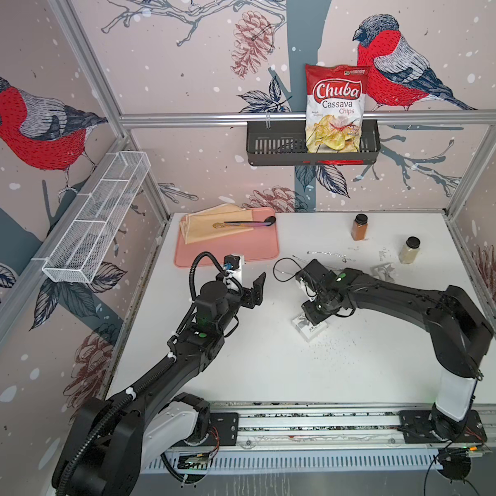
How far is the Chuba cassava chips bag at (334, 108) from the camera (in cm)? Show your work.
Edges: (306, 108), (363, 108)
Real size ≈ 16.4 cm
Size in the image = 363 − 306 = 57 px
Focal length ≈ 300 px
Distance from the camera = focal length × real size / size in the image = 300 × 16.4 / 57 = 86.3 cm
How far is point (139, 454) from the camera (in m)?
0.424
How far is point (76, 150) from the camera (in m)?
0.795
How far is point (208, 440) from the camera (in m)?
0.725
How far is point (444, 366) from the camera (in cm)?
51.8
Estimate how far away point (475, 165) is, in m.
1.071
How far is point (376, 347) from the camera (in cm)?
88.7
